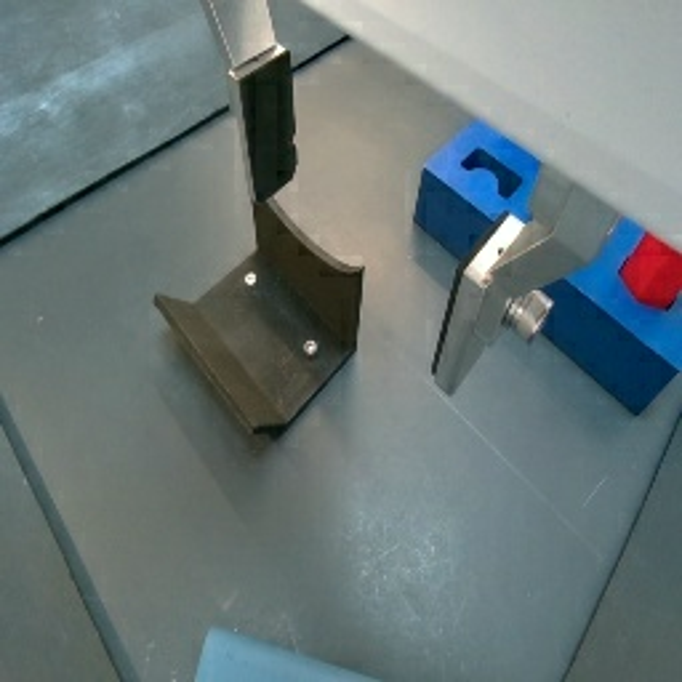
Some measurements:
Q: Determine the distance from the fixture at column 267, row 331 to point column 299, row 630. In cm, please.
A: Around 16.8 centimeters.
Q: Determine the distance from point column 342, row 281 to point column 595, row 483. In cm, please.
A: Around 21.3 centimeters.
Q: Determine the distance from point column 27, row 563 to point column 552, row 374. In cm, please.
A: Around 38.1 centimeters.
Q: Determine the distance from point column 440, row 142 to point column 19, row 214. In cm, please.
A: Around 43.8 centimeters.
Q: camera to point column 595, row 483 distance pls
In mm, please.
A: Somewhere near 297 millimeters.
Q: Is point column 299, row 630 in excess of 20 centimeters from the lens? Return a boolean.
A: True
